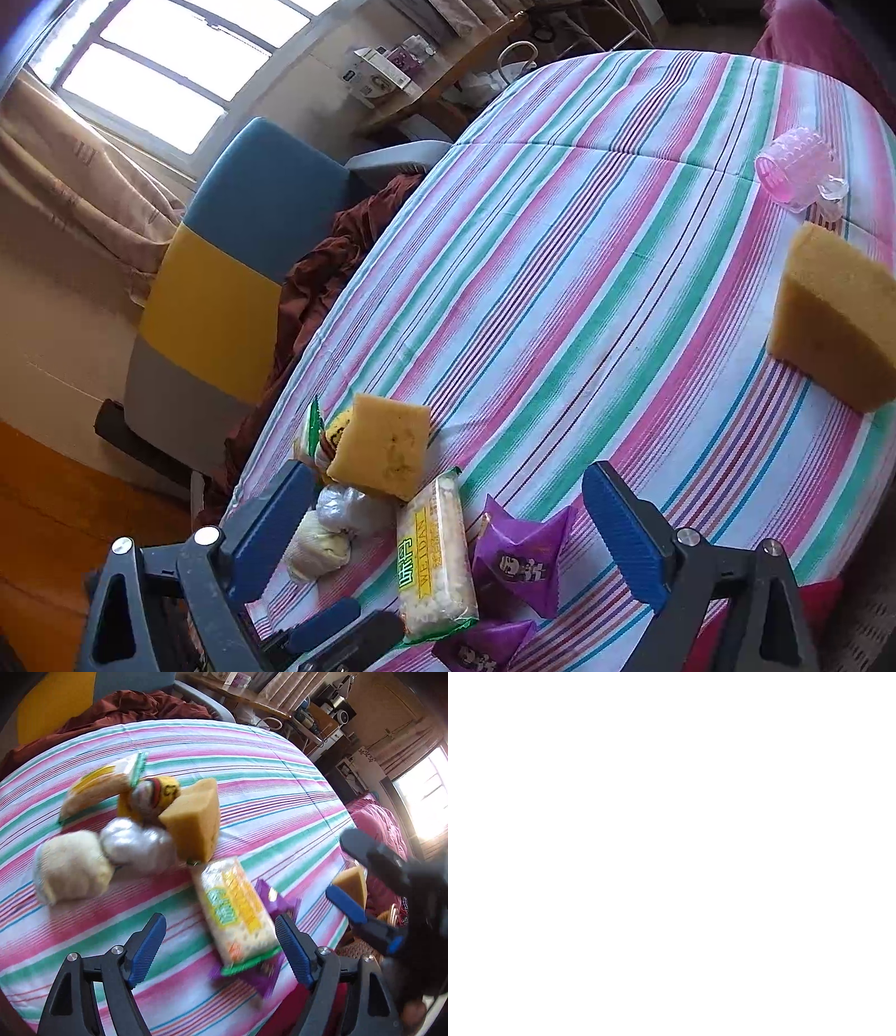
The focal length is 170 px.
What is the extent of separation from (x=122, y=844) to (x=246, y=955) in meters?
0.12

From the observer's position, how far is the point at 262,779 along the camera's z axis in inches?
10.93

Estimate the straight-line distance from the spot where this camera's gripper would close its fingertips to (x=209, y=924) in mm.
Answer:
16

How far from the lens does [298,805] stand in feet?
0.98

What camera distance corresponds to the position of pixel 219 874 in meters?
0.15

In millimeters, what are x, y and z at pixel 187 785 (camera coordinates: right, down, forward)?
(-43, -107, 205)

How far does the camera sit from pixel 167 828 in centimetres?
14.5

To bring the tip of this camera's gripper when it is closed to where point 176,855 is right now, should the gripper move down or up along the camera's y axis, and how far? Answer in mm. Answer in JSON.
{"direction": "up", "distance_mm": 45}

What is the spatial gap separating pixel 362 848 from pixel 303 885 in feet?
0.51

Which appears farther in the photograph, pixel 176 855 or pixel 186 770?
pixel 186 770

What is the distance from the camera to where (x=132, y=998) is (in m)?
0.05

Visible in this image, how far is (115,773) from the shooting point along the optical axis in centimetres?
11.6

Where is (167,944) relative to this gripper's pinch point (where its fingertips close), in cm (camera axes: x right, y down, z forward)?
(-4.6, 3.3, 0.4)

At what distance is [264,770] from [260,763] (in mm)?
24

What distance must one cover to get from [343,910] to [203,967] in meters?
0.15

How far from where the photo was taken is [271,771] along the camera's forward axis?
0.30 meters

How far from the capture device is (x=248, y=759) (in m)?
0.29

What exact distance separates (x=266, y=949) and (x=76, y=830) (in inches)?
8.39

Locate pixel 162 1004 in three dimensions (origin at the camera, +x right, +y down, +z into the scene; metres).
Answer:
(-0.052, 0.123, 0.110)

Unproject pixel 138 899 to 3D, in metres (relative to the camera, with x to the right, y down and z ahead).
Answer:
(-0.073, 0.029, 0.139)

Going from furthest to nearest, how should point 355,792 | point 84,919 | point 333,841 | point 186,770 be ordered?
point 355,792 → point 333,841 → point 186,770 → point 84,919

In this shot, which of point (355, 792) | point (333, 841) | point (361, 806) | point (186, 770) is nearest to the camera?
point (186, 770)

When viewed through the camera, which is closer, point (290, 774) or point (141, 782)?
point (141, 782)

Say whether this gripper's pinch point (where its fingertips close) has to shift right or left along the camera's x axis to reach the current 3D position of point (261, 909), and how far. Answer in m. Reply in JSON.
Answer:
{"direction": "right", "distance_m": 0.035}

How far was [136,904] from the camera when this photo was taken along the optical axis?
0.14 metres

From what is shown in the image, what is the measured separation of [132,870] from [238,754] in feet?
0.93

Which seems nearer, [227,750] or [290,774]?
[227,750]
